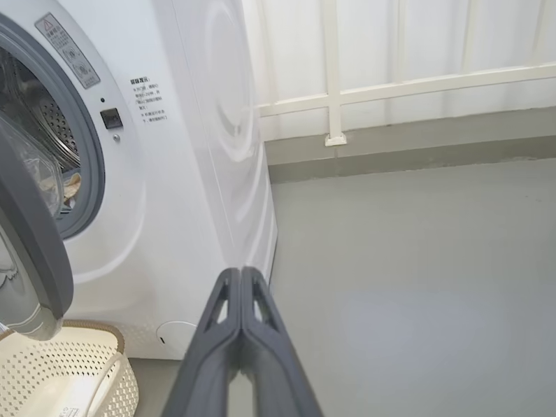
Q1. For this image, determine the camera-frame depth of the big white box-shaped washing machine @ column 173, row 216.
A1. 411 millimeters

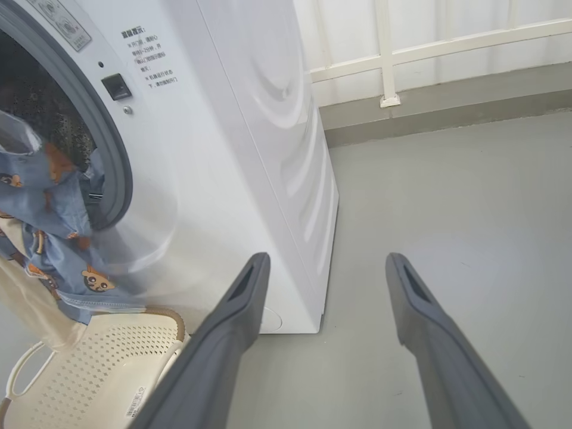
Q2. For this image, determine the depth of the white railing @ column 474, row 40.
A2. 803 millimeters

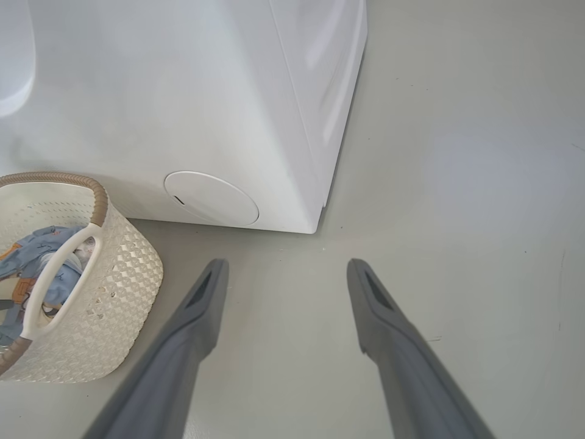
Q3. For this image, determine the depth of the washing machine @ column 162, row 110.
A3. 208 millimeters

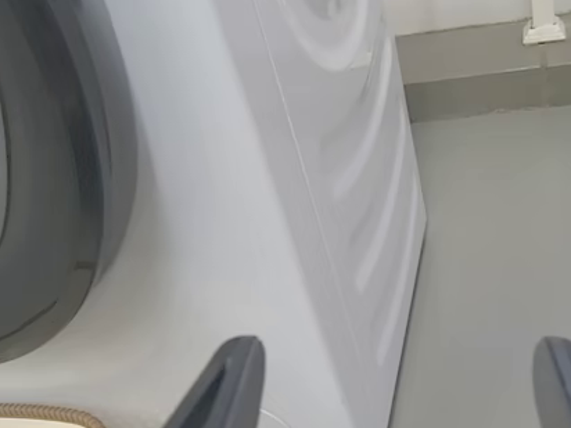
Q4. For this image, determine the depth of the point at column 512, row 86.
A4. 997 millimeters

